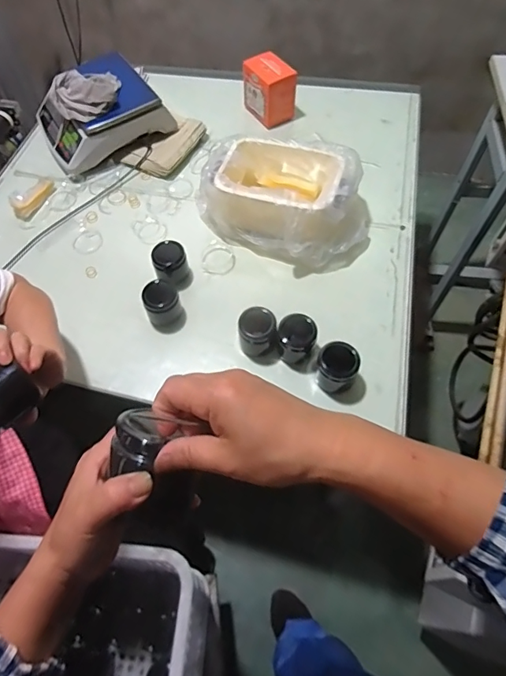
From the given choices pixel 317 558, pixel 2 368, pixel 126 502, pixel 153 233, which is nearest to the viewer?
pixel 126 502

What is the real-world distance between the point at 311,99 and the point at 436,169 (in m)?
0.779

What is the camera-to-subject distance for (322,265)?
2.953ft

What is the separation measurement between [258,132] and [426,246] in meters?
0.684

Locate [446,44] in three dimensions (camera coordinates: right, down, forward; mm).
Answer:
(637, -967, 1454)

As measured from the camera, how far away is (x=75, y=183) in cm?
103.6

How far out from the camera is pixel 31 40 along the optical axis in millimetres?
1786

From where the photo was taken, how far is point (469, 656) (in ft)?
3.658

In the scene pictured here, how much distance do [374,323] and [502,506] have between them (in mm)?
621

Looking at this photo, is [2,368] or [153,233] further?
[153,233]

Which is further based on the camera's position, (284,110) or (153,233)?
(284,110)

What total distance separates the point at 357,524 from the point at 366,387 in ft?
1.925

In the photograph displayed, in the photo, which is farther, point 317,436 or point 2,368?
point 2,368

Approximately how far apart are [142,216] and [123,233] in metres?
0.062

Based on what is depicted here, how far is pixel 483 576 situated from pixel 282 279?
70.3 centimetres

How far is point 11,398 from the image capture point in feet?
1.583

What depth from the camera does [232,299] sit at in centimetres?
90.4

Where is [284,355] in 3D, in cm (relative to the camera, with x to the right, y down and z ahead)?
(5.4, 2.7, 83.0)

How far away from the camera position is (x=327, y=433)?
0.929ft

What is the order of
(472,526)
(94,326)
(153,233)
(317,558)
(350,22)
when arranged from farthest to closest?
(350,22) > (317,558) > (153,233) > (94,326) > (472,526)

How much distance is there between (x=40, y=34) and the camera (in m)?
1.790

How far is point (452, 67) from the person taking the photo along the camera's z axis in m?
1.489

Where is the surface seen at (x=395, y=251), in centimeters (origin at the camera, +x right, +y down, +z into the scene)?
(28.5, -17.9, 93.3)
